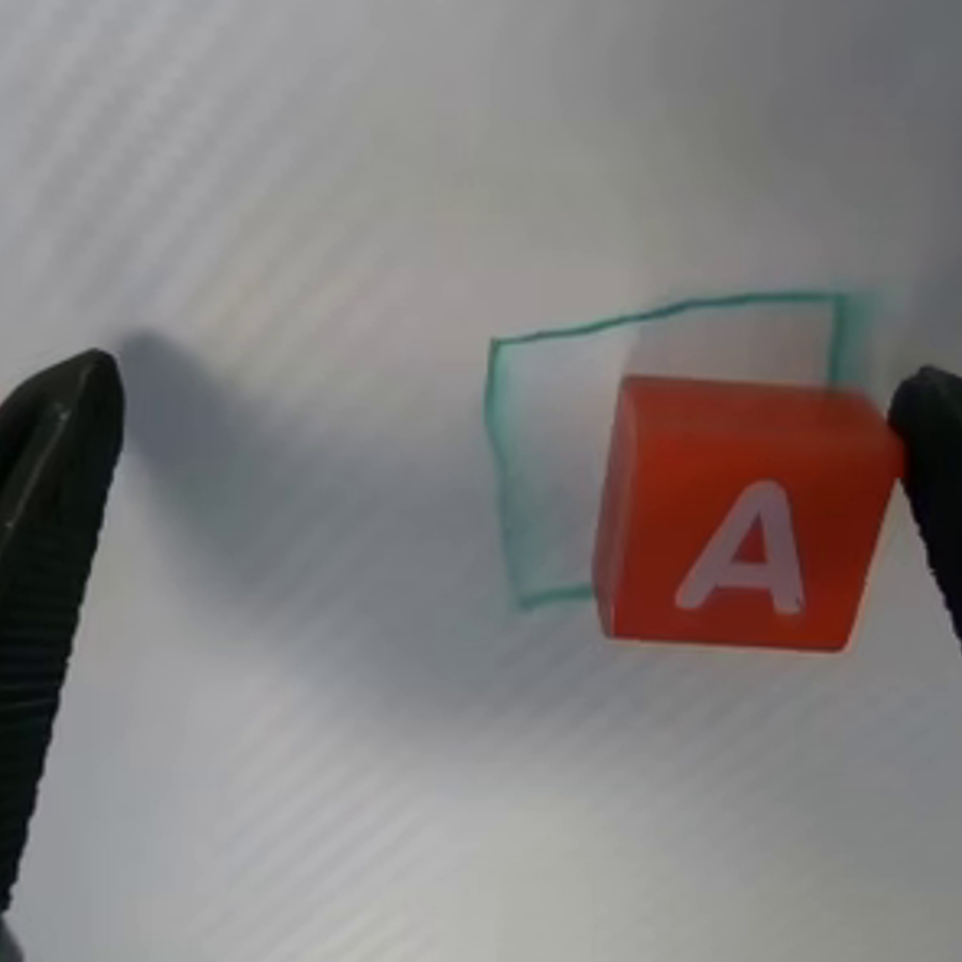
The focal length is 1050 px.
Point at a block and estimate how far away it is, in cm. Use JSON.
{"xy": [755, 466], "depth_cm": 11.7}
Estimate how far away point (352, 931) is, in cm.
17.3
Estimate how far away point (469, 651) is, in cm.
14.8
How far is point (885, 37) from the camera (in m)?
0.111
